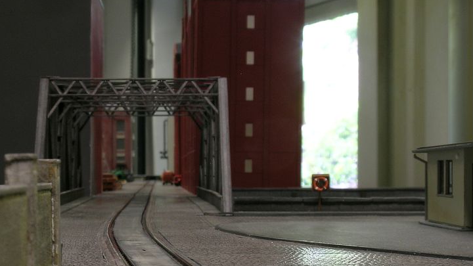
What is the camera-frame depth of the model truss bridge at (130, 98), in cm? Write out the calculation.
Edge pixels: (34, 144), (230, 144)
Physical span across the line of sight ≈ 14.8 cm
Span in pixels = 230 - 34 = 196 px
Focal length ≈ 1030 px
Distance = focal length · physical span / span in pixels = 1030 · 14.8 / 196 = 77.8 cm
